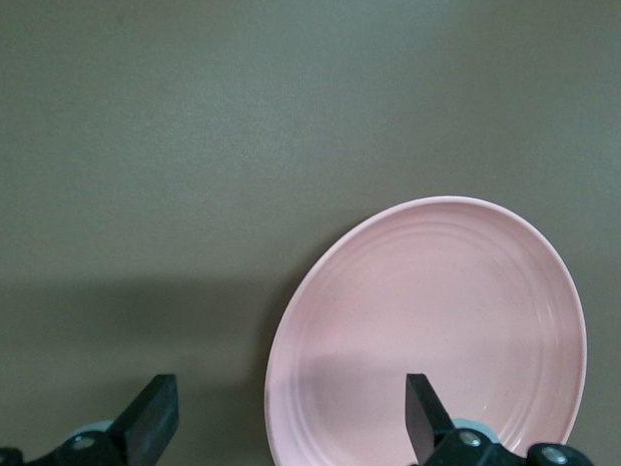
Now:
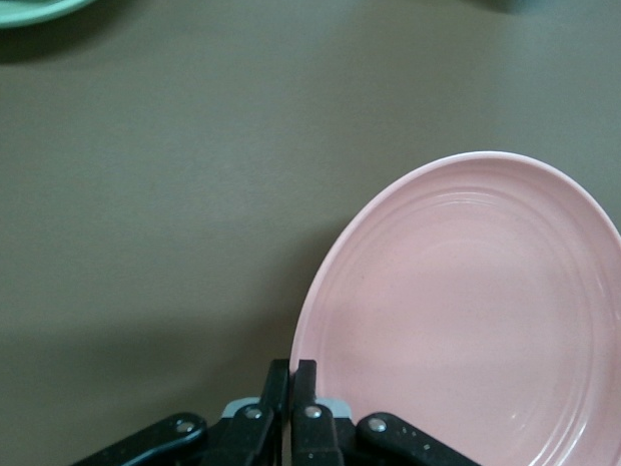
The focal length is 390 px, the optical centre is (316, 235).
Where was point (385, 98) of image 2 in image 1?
[526, 50]
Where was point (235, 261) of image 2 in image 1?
[372, 207]
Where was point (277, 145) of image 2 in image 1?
[419, 91]
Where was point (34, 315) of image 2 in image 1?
[182, 245]
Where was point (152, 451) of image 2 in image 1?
on the gripper
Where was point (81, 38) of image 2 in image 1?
out of view
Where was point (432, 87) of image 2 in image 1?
[573, 41]
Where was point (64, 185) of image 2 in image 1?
[215, 115]
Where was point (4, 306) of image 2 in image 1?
[156, 233]
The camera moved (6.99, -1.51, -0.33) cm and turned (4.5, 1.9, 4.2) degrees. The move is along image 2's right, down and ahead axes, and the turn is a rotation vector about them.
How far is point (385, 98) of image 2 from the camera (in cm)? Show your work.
Same point in image 1: (526, 50)
Lens distortion: small
Without the rotation = (526, 50) rotated by (-4.5, -1.9, -4.2) degrees = (491, 75)
Parallax in x = 491 - 385 = 106 px
Pixels from centre = 491 - 316 = 175 px
Depth = (focal length × move right - pixels from centre × move ahead) / parallax = (390 × 6.99 - 175 × (-0.33)) / 106 = (2726.1 - (-57.75)) / 106 = 2783.85 / 106 = 26.3 cm
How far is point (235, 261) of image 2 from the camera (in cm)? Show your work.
Same point in image 1: (372, 207)
Lens distortion: small
Without the rotation = (372, 207) rotated by (-4.5, -1.9, -4.2) degrees = (358, 234)
Parallax in x = 358 - 235 = 123 px
Pixels from centre = 358 - 316 = 42 px
Depth = (focal length × move right - pixels from centre × move ahead) / parallax = (390 × 6.99 - 42 × (-0.33)) / 123 = (2726.1 - (-13.86)) / 123 = 2739.96 / 123 = 22.3 cm
